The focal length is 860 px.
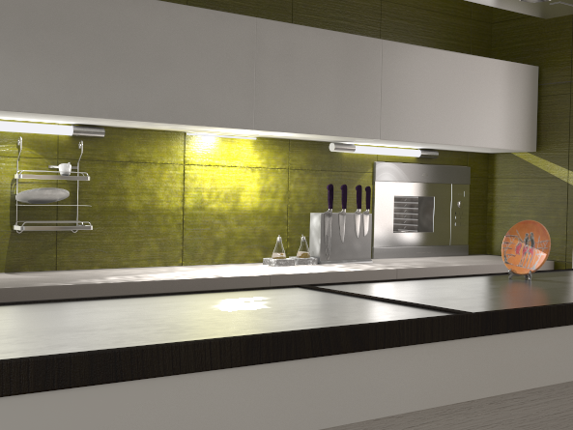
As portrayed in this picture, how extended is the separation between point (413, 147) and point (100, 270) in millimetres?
1689

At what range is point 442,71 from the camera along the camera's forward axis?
3.88m

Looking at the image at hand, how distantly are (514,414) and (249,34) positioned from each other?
1744 mm

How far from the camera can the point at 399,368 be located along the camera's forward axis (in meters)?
1.77

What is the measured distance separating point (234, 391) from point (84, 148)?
194 centimetres

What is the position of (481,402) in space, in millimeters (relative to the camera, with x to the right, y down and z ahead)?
(511, 490, 2218)

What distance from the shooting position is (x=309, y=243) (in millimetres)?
3801

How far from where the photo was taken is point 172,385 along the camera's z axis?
1.46 m

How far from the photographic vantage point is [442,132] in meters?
3.89

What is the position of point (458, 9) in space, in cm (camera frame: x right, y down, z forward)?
(89, -107, 439)

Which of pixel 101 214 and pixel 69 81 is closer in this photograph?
pixel 69 81

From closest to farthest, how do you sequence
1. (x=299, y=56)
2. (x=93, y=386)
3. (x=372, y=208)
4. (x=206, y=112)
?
(x=93, y=386) → (x=206, y=112) → (x=299, y=56) → (x=372, y=208)

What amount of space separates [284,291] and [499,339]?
611 millimetres

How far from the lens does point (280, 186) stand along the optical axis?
12.4 feet

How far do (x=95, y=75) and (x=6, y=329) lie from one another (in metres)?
1.49

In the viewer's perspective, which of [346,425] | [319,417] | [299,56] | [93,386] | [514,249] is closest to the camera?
[93,386]

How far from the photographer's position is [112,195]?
334cm

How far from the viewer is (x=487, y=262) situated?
4023 mm

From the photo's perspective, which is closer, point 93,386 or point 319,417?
point 93,386

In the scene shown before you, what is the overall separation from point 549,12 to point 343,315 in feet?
4.54

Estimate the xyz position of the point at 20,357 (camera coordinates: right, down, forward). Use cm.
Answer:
(-41, 22, 135)

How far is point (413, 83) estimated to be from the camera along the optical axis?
3.78m

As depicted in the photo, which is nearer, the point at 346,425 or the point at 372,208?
the point at 346,425
